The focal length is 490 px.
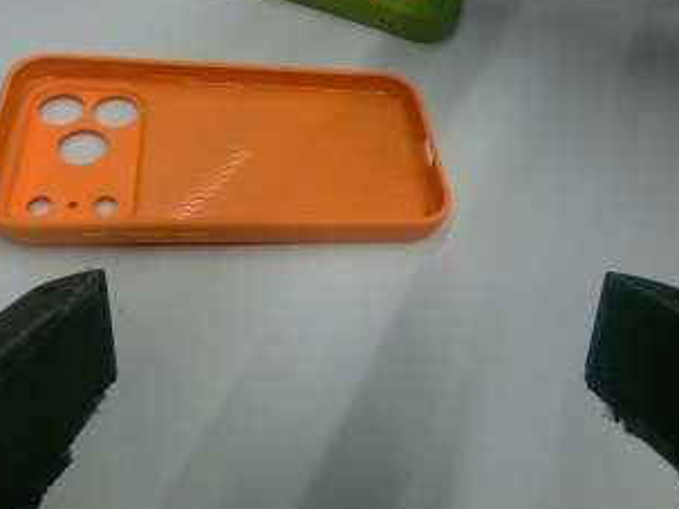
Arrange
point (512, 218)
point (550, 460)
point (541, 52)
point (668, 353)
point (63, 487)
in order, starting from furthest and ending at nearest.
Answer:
point (541, 52) → point (512, 218) → point (550, 460) → point (63, 487) → point (668, 353)

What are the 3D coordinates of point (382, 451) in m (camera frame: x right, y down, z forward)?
(0.012, 0.056, 0.138)

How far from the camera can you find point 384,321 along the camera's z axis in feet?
0.521

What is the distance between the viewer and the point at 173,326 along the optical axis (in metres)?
0.144

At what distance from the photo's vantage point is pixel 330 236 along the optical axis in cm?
16.7

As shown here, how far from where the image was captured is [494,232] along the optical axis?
187 mm

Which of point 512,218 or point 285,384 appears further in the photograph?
point 512,218

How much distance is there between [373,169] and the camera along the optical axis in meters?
0.189

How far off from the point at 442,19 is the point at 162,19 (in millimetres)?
129

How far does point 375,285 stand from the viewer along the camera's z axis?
165mm

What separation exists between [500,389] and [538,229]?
0.224 ft

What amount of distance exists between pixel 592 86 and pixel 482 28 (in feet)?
0.201

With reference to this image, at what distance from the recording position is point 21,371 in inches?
2.35

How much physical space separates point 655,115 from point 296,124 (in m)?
0.176

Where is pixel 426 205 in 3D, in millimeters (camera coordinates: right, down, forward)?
(32, -18, 185)

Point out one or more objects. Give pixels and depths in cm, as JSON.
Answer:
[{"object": "orange phone case", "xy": [214, 149], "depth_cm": 17.9}]

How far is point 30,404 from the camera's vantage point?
0.061 metres

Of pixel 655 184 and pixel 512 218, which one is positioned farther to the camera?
pixel 655 184
